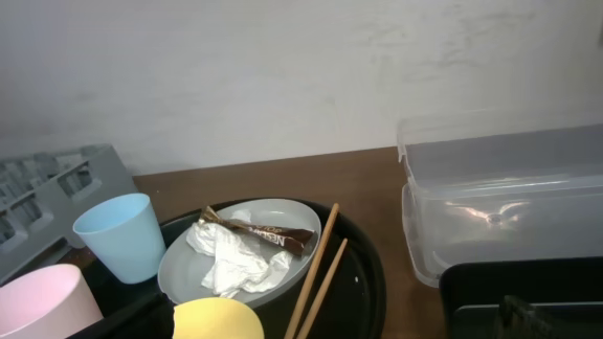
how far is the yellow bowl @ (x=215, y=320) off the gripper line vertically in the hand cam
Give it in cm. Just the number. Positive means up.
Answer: -14.6
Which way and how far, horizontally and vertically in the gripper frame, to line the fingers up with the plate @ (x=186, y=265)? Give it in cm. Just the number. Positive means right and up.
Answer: -17.4, -17.9
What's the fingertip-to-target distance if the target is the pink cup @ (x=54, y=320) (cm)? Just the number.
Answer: 26.3
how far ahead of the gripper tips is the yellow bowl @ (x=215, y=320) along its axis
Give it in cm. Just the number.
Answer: 13.7
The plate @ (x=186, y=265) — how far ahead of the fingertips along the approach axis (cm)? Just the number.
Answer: 25.4
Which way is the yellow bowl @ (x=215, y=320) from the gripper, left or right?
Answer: left
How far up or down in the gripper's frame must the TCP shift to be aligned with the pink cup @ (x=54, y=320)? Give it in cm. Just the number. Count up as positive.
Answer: -12.1
